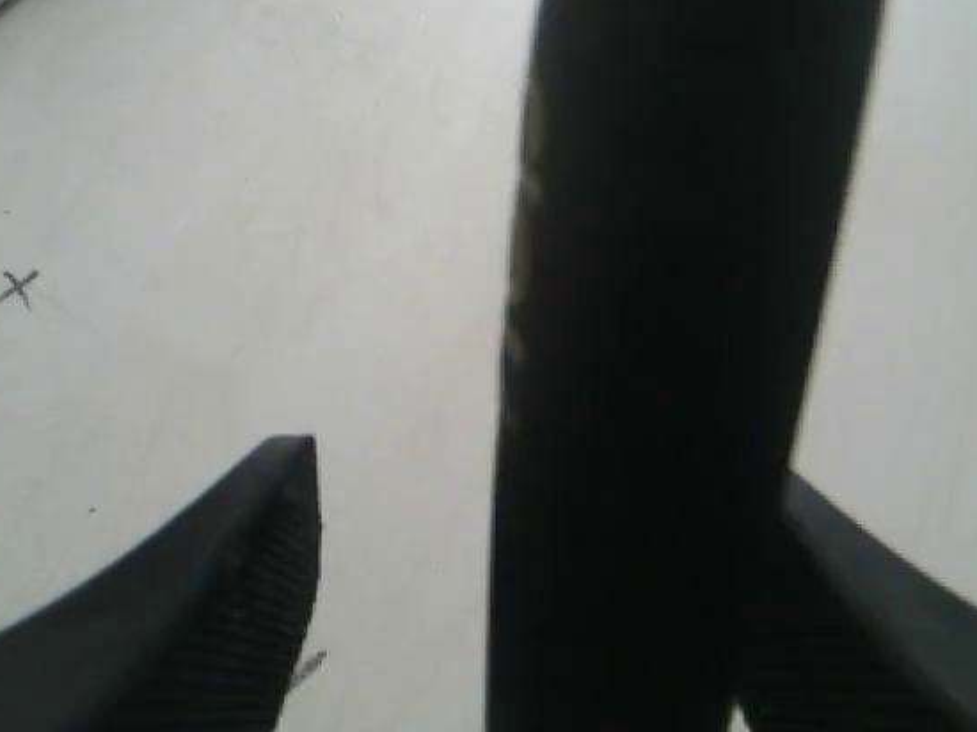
**Question:** Would you say the small pencilled cross near <15, 286> is less than 25 cm from the gripper's fingertips? Reply YES or NO.
**Answer:** YES

